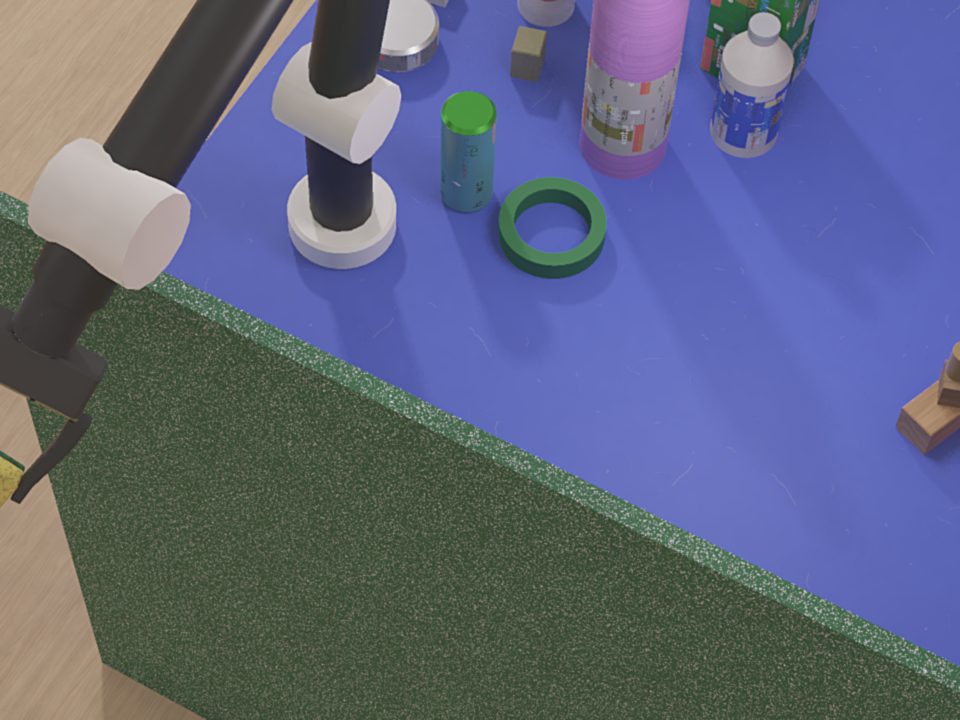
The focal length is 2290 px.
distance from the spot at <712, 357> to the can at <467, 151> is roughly 0.30 metres
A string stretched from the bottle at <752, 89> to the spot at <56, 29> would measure 1.36 metres.
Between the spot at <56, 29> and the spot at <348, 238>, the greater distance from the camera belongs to the spot at <56, 29>.
